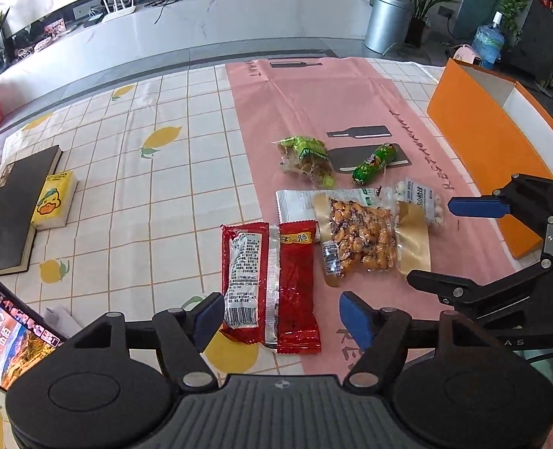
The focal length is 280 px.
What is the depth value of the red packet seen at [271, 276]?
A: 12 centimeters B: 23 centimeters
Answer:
B
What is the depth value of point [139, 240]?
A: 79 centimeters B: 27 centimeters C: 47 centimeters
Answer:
B
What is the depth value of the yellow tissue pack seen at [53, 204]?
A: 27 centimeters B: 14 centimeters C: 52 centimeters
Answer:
A
